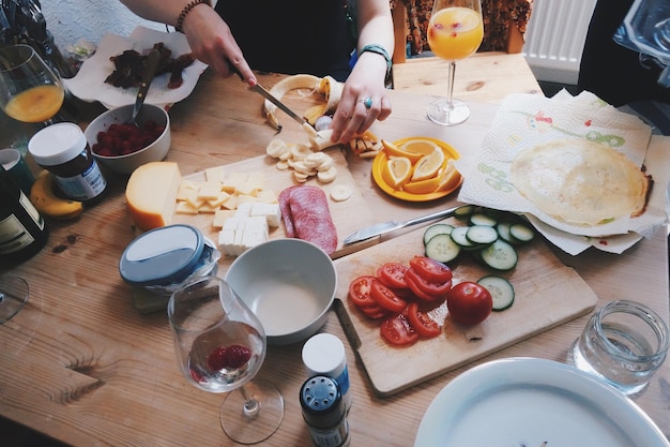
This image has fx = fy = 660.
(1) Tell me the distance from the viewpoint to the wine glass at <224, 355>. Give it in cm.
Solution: 70.9 centimeters
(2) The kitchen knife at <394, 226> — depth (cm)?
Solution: 92.3 centimeters
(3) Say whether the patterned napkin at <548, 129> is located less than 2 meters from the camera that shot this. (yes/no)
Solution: Yes
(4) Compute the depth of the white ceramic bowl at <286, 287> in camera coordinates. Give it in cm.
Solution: 87.0 centimeters
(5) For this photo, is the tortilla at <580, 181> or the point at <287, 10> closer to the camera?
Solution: The tortilla at <580, 181>
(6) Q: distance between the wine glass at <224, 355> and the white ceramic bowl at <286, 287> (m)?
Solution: 0.179 meters
